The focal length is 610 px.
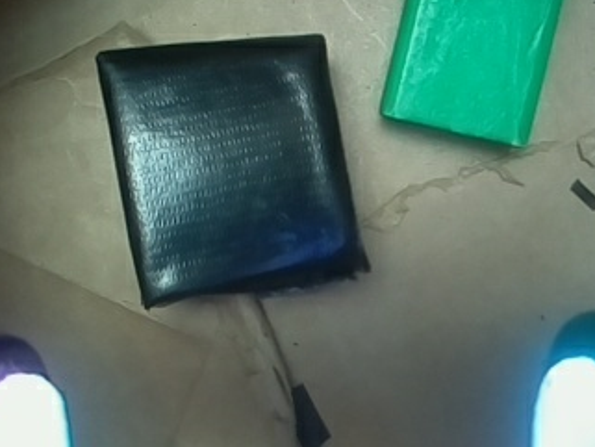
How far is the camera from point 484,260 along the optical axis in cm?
13.3

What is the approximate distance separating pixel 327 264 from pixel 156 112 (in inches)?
1.62

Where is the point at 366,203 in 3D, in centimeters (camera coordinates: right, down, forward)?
(1.5, -0.4, 13.5)

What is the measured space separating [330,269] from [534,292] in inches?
1.92

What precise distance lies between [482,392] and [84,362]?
0.089 m

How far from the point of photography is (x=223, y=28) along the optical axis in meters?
0.134

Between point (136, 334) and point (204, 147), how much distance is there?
53 mm

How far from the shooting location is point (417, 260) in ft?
0.442

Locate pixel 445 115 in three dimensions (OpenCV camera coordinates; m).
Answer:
(0.029, -0.021, 0.118)

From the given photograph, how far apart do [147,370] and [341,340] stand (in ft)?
0.145

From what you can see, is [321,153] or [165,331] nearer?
[321,153]

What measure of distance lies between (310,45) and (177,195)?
37 millimetres

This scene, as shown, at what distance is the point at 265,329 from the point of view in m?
0.136

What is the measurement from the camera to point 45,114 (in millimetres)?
138

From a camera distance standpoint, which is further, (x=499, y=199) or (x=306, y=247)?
(x=499, y=199)

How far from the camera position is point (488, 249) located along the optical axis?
5.24 inches

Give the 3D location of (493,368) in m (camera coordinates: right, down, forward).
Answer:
(0.042, 0.031, 0.135)

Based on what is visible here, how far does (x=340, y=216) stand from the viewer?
0.113 meters

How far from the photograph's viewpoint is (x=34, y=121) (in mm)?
138

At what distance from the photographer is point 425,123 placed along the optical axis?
0.390 ft
